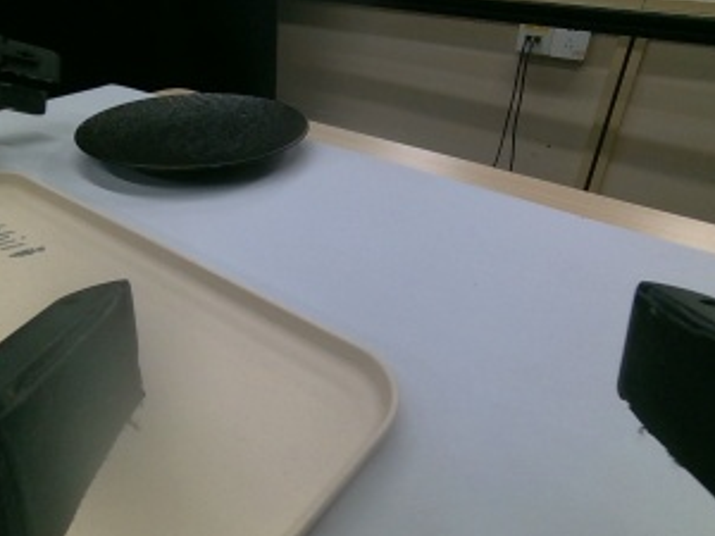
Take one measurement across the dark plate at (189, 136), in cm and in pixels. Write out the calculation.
Actual span ≈ 20.7 cm
Opposite edges: (75, 135), (306, 135)
Apparent span = 306 − 75 = 231 px
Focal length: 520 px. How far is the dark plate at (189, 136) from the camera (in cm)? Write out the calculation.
Distance = focal length × actual span ÷ apparent span = 520 × 20.7 ÷ 231 = 46.6 cm
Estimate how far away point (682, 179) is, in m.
1.309
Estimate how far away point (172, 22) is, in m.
1.144
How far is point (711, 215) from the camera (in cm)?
130.5
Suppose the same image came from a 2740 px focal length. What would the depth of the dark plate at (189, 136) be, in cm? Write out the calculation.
Distance = focal length × actual span ÷ apparent span = 2740 × 20.7 ÷ 231 = 245.5 cm
